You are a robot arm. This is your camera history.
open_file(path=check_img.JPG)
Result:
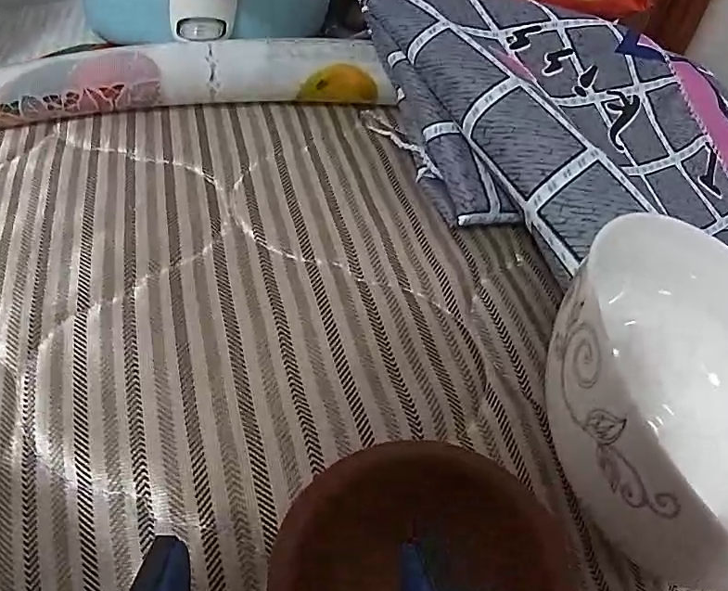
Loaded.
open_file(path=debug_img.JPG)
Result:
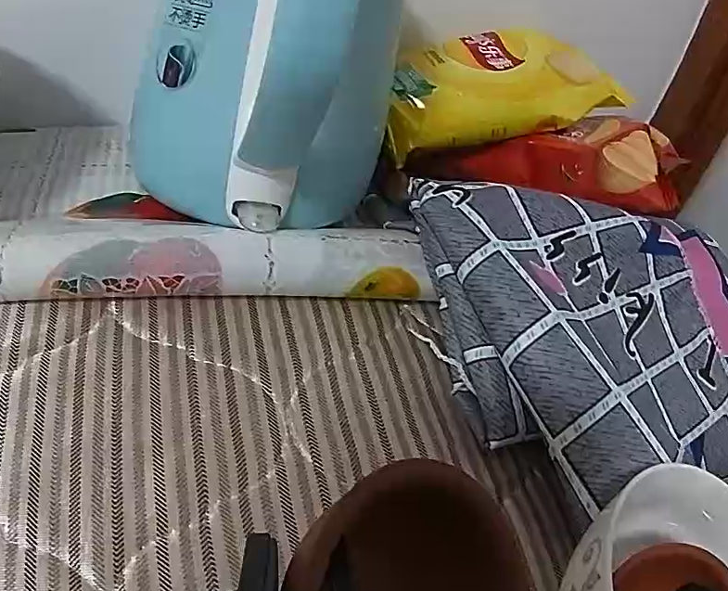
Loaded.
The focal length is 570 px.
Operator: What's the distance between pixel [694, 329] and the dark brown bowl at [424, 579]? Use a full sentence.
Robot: The distance from pixel [694, 329] to the dark brown bowl at [424, 579] is 0.273 m.
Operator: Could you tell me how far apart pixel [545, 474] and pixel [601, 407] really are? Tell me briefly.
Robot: Straight-line distance, pixel [545, 474] to pixel [601, 407]: 0.050 m.
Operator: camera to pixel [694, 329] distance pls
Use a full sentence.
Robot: Pixel [694, 329] has a depth from the camera of 0.309 m.
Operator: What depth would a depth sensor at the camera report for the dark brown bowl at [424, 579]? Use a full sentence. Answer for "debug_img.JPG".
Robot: By my estimate, the dark brown bowl at [424, 579] is 0.118 m from the camera.
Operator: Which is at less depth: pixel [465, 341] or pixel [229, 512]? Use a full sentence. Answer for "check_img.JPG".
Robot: Of pixel [465, 341] and pixel [229, 512], the one in front from the camera's view is pixel [229, 512].
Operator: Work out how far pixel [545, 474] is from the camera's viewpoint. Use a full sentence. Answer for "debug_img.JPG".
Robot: The distance between the lens and pixel [545, 474] is 0.251 m.
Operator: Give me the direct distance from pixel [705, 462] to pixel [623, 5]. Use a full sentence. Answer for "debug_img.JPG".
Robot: The real-world distance between pixel [705, 462] and pixel [623, 5] is approximately 0.397 m.
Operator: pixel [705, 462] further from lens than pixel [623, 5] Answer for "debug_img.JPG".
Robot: No.
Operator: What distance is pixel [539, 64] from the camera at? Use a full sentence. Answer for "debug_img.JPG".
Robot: The distance from the camera to pixel [539, 64] is 0.360 m.
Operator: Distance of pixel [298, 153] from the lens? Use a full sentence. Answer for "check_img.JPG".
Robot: Measured from the camera, pixel [298, 153] is 0.246 m away.
